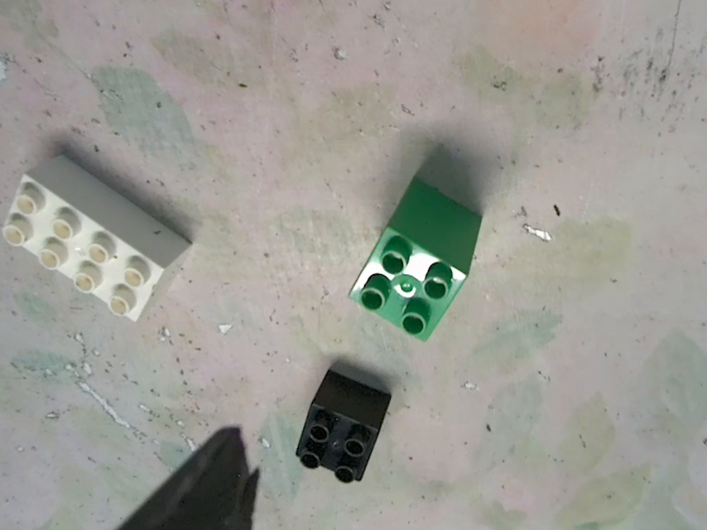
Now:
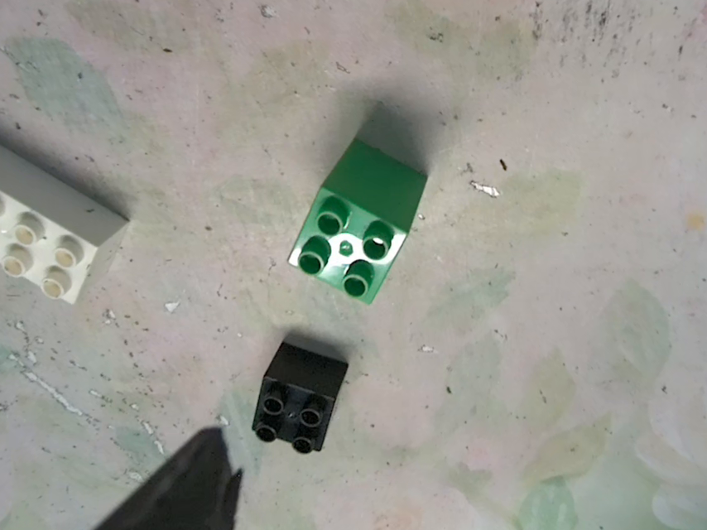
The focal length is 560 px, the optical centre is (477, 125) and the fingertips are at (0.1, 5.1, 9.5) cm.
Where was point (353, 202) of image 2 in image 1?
[416, 242]
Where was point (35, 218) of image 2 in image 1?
[107, 237]
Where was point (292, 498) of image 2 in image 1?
[326, 525]
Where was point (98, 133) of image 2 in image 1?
[171, 159]
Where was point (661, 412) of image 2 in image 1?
[701, 465]
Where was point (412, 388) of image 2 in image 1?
[453, 424]
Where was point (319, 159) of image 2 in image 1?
[379, 195]
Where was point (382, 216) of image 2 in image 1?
[443, 257]
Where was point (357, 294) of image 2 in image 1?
[414, 331]
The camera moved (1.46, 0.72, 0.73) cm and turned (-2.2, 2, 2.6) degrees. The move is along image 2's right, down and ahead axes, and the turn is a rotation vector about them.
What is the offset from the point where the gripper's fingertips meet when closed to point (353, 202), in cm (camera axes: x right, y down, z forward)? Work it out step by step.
Same point in image 1: (416, 242)
Lens distortion: small
Without the rotation = (416, 242) rotated by (2.2, -2, -2.6) degrees = (402, 223)
Disparity in x = 402 - 353 = 49 px
Pixels from centre = 402 - 477 = -75 px
Depth = (focal length * move right - pixels from centre * move ahead) / disparity = (560 * 1.46 - (-75) * 0.73) / 49 = (817.6 - (-54.75)) / 49 = 872.35 / 49 = 17.8 cm
Right of the camera ≈ -4.0 cm
Down from the camera ≈ 2.3 cm
Offset = (right, down, depth) - fingertips = (-4.0, 2.3, 17.8) - (0.1, 5.1, 9.5) = (-4.1, -2.8, 8.3) cm
Between the fingers? no
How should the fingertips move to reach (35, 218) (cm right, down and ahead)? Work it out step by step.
Same point in image 1: (107, 237)
Lens distortion: small
Without the rotation = (107, 237) rotated by (2.2, -2, -2.6) degrees = (86, 235)
Disparity in x = 86 - 35 = 51 px
Pixels from centre = 86 - 477 = -391 px
Depth = (focal length * move right - pixels from centre * move ahead) / disparity = (560 * 1.46 - (-391) * 0.73) / 51 = (817.6 - (-285.43)) / 51 = 1103.03 / 51 = 21.6 cm
Right of the camera ≈ -17.1 cm
Down from the camera ≈ 3.3 cm
Offset = (right, down, depth) - fingertips = (-17.1, 3.3, 21.6) - (0.1, 5.1, 9.5) = (-17.2, -1.8, 12.1) cm
Between the fingers? no
